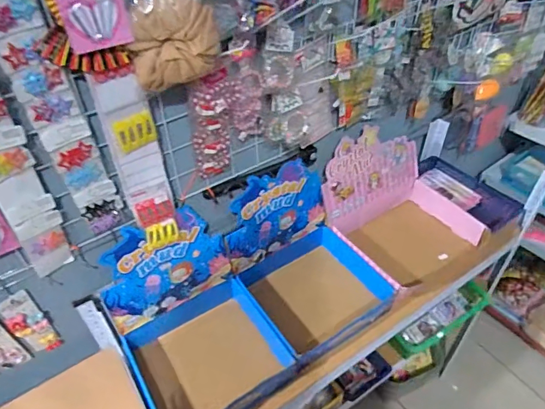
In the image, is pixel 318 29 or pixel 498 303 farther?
pixel 498 303

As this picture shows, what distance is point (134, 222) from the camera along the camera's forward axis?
2.310ft

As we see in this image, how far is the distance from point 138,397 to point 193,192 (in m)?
0.38

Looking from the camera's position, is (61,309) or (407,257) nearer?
(61,309)

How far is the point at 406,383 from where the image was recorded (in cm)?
138.0

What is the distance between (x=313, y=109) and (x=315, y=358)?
454mm

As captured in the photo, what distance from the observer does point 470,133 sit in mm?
1193

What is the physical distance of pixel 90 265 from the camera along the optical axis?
0.72m

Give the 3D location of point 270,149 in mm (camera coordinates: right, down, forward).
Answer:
(-4, -106, 809)

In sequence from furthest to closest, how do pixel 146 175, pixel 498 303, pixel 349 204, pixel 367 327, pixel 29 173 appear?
pixel 498 303, pixel 349 204, pixel 367 327, pixel 146 175, pixel 29 173

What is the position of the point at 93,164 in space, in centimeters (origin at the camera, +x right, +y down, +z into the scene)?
(-26.1, -5.8, 60.1)

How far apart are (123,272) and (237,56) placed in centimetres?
40.4

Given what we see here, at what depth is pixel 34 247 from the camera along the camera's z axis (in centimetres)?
60.9

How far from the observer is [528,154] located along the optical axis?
1.38 m

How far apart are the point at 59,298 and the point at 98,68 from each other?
414 mm

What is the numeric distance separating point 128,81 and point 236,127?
21.1cm

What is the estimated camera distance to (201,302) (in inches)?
32.79

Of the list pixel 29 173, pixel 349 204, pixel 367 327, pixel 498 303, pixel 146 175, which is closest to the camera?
pixel 29 173

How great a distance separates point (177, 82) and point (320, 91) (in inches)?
12.36

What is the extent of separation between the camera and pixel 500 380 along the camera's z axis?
4.574 ft

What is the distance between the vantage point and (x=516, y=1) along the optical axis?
96.4cm

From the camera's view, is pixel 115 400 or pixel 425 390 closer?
pixel 115 400

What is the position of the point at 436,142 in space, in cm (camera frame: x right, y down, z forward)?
(41.8, -15.9, 110.4)
